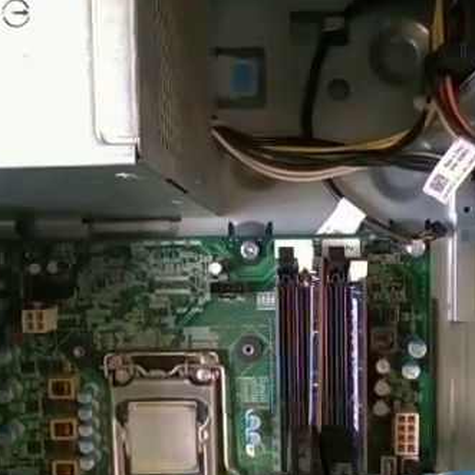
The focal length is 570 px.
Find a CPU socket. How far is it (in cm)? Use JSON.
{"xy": [168, 395], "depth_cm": 24.8}
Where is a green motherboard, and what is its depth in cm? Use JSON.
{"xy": [22, 345], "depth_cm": 25.1}
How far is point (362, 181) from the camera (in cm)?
25.5
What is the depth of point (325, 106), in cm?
25.3
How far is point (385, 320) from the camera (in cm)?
25.0
